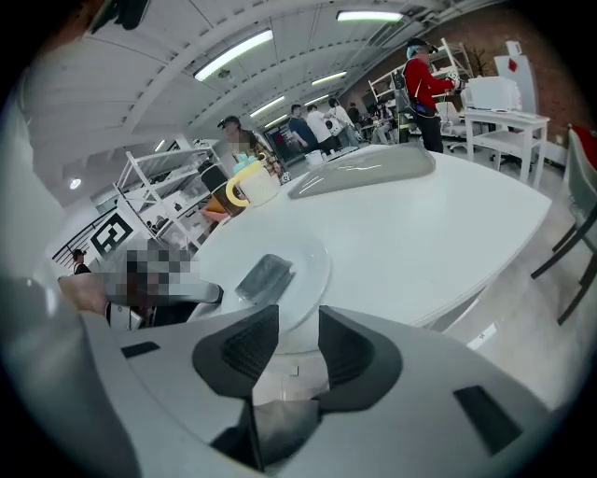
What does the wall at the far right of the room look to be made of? Brick, by the look of it.
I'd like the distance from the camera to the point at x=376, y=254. ~14 centimeters
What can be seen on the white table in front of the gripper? A mug with a yellow handle, a grey tray-like item, and a pale round plate with a dark grey object on it.
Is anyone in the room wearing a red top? Yes, a person standing in the background is wearing one.
